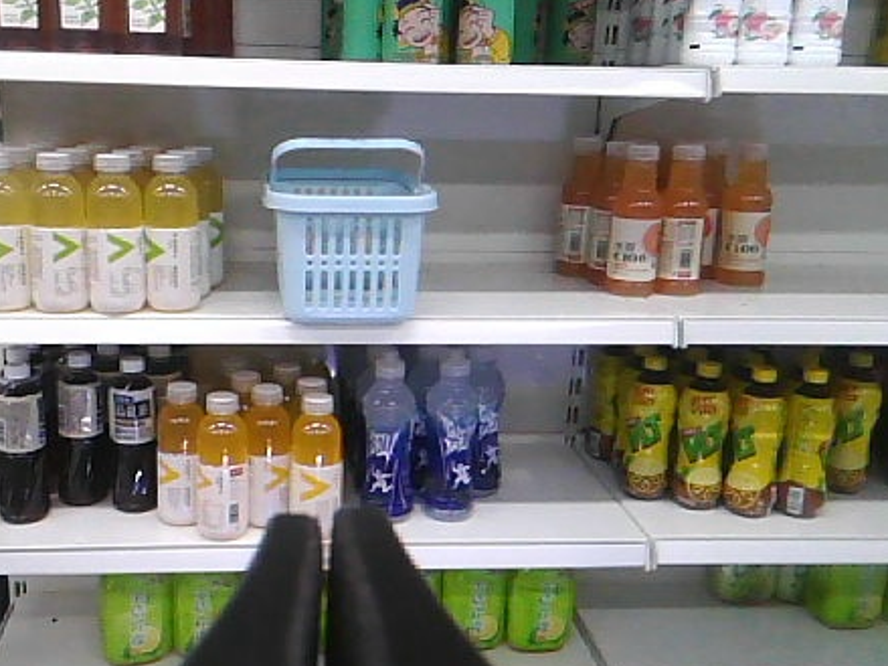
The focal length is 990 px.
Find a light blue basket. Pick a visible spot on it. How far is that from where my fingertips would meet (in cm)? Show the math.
Where the fingertips would meet: at (326, 580), depth ≈ 12.0 cm
Light blue basket: at (352, 223), depth ≈ 95.0 cm
Forward = object depth - fingertip depth = 95.0 - 12.0 = 83.0 cm
Right of the fingertips ≈ 2.7 cm
Down from the fingertips ≈ -13.3 cm
Total distance = √(forward² + right² + down²) = √(83.0² + 2.7² + (-13.3)²) = 84.1 cm
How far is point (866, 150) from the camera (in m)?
1.54
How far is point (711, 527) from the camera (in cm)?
134.0
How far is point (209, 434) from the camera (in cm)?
105.3
